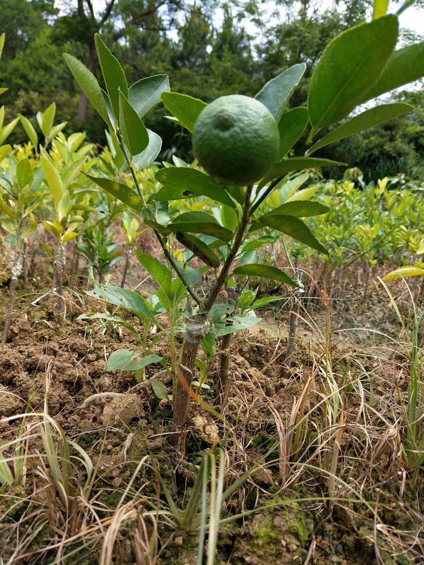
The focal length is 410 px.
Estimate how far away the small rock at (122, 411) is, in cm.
42.9
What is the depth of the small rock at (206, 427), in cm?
39.9
